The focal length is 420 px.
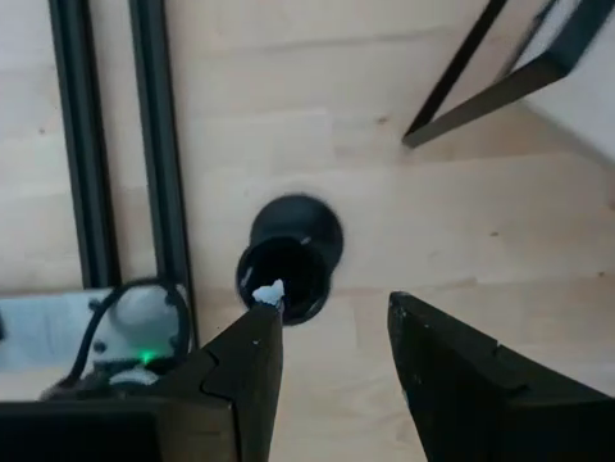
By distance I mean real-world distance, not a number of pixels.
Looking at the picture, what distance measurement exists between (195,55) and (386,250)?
7.93 inches

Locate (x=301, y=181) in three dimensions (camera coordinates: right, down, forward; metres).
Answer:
(-0.005, -0.037, 0.309)

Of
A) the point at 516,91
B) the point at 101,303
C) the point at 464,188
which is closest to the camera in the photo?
the point at 516,91

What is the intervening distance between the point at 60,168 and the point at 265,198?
5.78 inches

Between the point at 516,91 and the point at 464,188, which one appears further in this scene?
the point at 464,188

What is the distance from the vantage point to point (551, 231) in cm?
31.3

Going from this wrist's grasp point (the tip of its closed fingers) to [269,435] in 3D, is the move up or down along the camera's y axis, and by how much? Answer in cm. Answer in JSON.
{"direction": "down", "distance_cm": 2.1}

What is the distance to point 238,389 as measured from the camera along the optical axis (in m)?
0.060

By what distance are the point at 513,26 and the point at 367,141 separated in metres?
0.133

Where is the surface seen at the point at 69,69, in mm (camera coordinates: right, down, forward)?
(-165, -111, 280)

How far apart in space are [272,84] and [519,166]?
0.191m

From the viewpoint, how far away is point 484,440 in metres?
0.062

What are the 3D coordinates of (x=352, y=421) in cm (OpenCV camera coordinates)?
(3.5, 14.9, 32.3)

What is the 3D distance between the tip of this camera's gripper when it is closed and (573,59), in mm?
105

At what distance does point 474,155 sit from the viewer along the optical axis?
30.8cm

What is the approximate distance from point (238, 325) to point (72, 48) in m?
0.284

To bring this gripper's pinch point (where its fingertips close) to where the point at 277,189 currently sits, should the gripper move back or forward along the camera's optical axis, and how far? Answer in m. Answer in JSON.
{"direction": "forward", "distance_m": 0.200}

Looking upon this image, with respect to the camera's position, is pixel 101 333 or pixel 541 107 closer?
pixel 541 107

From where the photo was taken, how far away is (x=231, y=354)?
0.071 meters

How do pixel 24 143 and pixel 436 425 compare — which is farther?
pixel 24 143

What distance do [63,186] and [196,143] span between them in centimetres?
9.9

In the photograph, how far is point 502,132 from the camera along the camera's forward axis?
1.007 ft

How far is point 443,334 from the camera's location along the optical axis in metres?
0.079

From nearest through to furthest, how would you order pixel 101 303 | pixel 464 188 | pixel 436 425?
pixel 436 425
pixel 101 303
pixel 464 188

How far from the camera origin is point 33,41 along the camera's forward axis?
28.0 centimetres

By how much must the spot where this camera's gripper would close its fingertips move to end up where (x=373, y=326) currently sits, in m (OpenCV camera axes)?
(0.043, 0.052, 0.206)

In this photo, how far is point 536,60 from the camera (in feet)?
0.444
